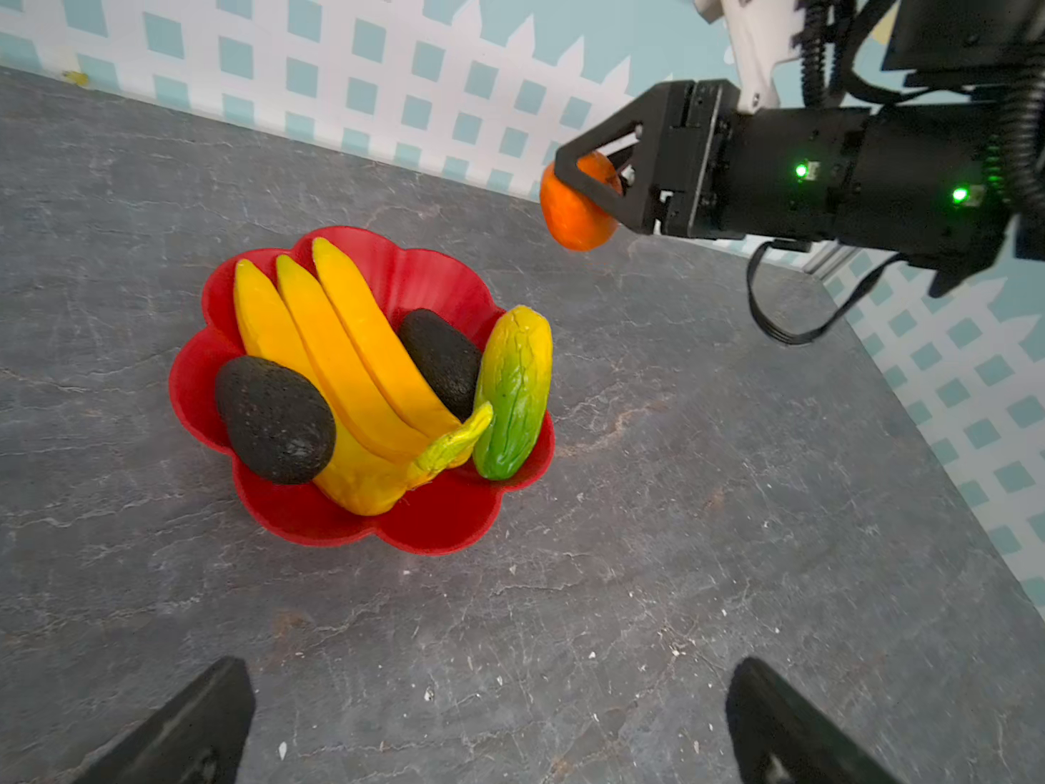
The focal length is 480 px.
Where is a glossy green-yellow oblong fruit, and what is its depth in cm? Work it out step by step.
Location: (518, 355)
Edge pixels: (498, 479), (526, 307)
Size in the image = √((526 - 498)² + (479 - 307)²) = 174 px
Real size ≈ 11.6 cm
Distance from the camera = focal length × real size / size in the image = 480 × 11.6 / 174 = 32.0 cm
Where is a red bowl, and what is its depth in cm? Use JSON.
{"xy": [442, 513], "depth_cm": 30.6}
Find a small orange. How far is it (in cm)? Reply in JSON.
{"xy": [580, 224], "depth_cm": 31.7}
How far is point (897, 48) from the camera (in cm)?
18.7
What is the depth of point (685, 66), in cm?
54.6
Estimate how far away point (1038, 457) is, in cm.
58.7
